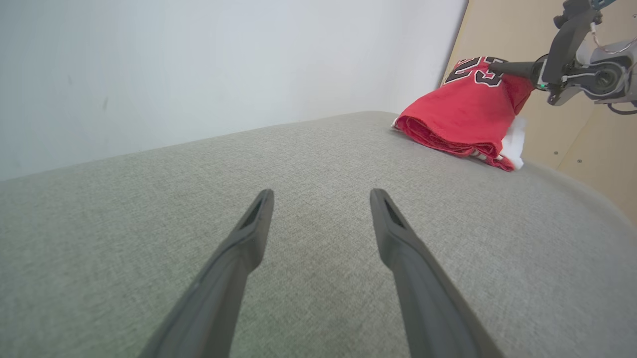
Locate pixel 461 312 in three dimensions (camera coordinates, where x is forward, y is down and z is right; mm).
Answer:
(56, 33, 35)

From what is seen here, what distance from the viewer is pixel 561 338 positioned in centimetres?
11.2

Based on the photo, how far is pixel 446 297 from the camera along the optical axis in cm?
6.0

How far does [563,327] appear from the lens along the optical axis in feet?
0.387

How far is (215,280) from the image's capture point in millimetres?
66

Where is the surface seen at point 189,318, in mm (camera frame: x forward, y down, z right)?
(56, 35, -30)

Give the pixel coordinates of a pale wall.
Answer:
(199, 65)

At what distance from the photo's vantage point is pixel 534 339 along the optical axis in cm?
11.0

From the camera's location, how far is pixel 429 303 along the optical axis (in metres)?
0.061

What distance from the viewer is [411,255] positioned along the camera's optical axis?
0.072 metres

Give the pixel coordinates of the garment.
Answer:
(463,112)

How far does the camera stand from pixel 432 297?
6.2 cm
